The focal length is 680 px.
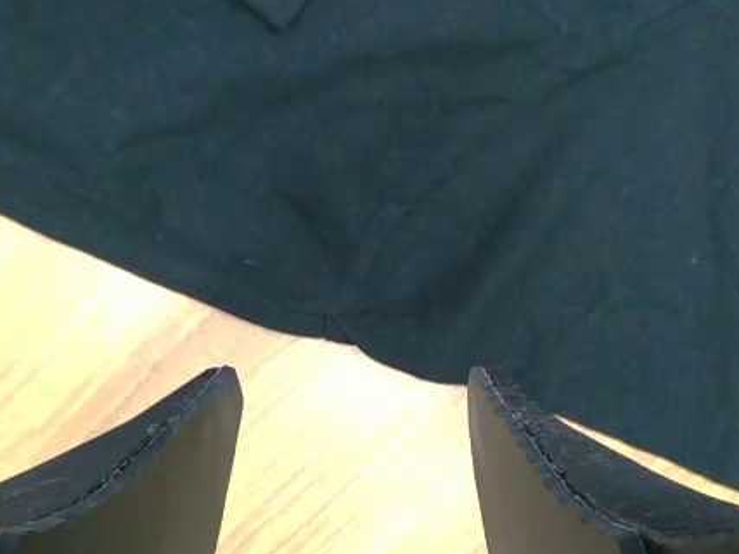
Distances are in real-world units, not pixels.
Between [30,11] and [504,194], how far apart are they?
0.587 feet

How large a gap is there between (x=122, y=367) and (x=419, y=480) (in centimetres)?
13.2

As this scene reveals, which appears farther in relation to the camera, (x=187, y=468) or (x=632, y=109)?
(x=632, y=109)

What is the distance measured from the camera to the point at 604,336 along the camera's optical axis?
27.7 centimetres

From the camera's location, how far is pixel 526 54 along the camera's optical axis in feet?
0.811

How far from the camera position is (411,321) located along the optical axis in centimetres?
27.0

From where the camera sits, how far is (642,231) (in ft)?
0.877

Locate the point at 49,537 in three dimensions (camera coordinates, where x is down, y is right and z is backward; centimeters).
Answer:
(2.6, -3.2, -6.6)

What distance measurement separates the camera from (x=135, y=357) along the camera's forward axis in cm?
26.8

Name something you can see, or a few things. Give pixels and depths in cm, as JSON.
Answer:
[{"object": "black t-shirt", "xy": [393, 109], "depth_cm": 24.8}]

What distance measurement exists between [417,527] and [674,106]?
0.202 m

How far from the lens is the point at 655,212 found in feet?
0.872

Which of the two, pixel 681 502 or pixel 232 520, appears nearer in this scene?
pixel 681 502

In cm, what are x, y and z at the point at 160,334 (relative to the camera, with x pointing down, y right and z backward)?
(2.3, -8.2, -26.6)

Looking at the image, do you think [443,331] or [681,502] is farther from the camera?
[443,331]

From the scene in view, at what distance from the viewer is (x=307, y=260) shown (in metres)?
0.261

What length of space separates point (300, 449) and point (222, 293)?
0.242 ft

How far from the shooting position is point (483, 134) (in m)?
0.254
